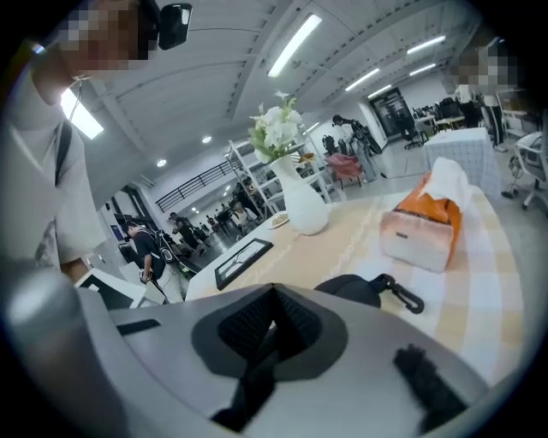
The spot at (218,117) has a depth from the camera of 2.24 m.
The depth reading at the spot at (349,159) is 2.51 m.
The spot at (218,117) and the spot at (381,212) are 3.35 m apart.
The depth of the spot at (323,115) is 3.74 m.
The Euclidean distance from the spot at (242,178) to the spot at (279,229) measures 2.33 m.
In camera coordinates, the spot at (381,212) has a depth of 0.23 m.
